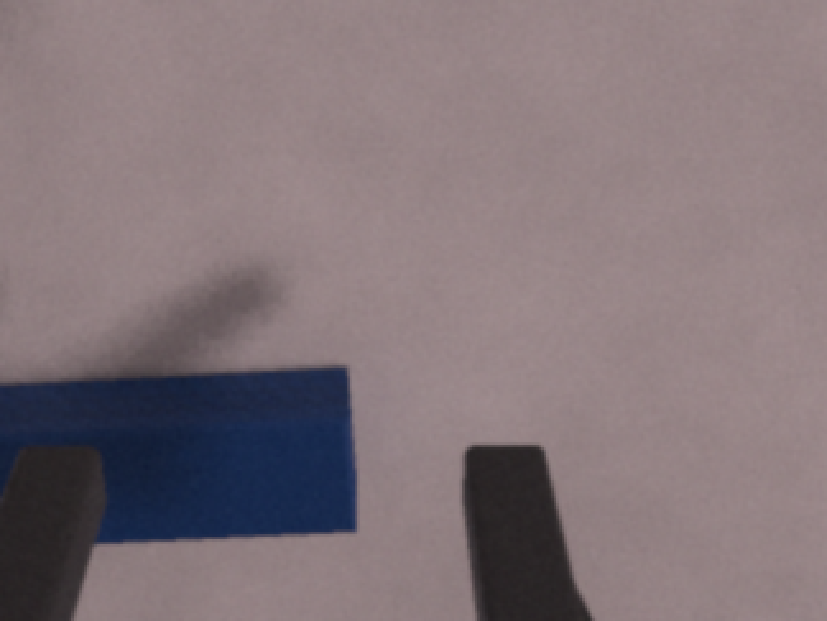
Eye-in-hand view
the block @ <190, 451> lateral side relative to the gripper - left
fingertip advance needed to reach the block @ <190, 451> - 7.0 cm
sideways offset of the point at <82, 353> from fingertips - 5.0 cm left
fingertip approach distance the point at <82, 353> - 8.9 cm
